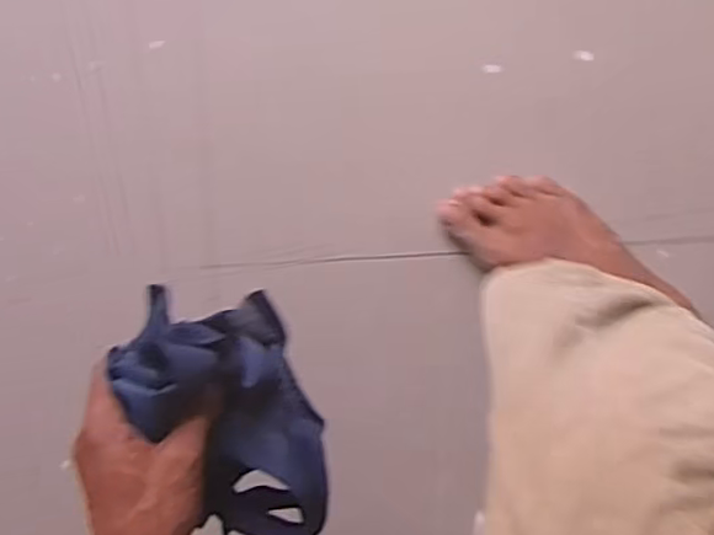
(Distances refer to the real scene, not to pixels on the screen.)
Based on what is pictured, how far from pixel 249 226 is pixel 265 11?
21.0 centimetres

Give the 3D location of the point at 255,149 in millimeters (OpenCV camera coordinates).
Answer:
(-98, -113, 768)

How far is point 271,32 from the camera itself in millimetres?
782

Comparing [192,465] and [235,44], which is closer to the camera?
[192,465]

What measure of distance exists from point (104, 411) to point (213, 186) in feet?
1.049

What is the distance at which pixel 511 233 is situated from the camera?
70.4 cm

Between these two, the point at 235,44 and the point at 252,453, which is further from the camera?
the point at 235,44

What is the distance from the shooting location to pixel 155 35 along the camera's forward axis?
0.742 metres

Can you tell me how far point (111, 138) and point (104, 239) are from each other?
9.7 centimetres

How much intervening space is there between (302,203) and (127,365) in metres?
0.324

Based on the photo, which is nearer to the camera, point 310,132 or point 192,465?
point 192,465

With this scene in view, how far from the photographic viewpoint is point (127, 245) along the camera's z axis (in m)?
0.770

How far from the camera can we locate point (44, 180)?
76.4 centimetres

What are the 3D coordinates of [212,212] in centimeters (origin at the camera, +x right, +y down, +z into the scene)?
(-13.8, -5.3, 75.9)

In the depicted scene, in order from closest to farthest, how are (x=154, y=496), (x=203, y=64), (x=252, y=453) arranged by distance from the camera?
1. (x=154, y=496)
2. (x=252, y=453)
3. (x=203, y=64)

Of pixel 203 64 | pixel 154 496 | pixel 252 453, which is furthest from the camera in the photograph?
pixel 203 64

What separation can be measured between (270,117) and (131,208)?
0.160m

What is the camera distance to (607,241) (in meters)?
0.690

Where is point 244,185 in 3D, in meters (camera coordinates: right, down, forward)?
(-0.108, -0.079, 0.764)

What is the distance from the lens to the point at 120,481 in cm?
47.2

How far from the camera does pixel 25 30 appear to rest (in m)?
0.758

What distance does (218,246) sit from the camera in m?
0.758

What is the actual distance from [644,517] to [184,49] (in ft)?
2.030
